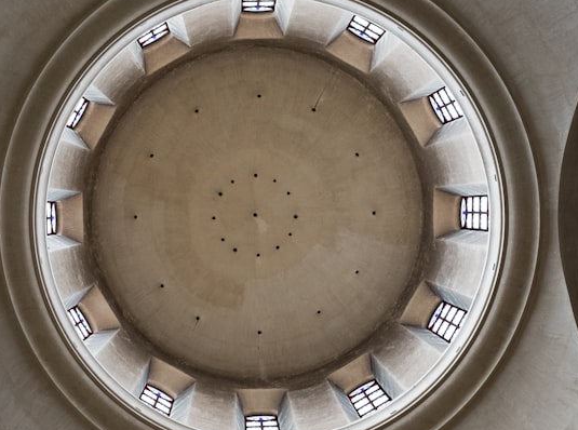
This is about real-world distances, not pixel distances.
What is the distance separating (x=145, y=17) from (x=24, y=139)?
2.43m

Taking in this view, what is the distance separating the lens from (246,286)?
17.9 metres

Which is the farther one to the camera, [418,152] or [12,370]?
[418,152]

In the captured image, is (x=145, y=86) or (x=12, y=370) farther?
(x=145, y=86)

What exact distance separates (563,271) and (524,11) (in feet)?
11.8

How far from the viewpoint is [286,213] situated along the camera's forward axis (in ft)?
58.9

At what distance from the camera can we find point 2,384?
11.3 m

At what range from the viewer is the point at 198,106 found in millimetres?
17442

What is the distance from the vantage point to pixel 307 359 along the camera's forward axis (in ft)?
56.9

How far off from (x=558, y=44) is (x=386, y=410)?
6057 mm

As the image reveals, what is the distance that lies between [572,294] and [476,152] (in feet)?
13.5

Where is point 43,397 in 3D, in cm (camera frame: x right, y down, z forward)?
(-364, 270, 1177)

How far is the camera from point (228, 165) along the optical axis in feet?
58.6

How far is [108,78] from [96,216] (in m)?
3.00

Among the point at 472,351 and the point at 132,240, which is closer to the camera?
the point at 472,351

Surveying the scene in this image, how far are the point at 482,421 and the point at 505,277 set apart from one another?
2193 mm

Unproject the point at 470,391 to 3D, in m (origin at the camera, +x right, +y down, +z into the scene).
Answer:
(2.73, 2.66, 12.02)

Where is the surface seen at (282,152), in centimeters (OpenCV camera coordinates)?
(-15, -136, 1789)

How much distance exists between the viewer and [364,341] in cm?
1741

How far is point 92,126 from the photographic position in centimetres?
1671

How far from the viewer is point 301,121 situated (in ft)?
58.3
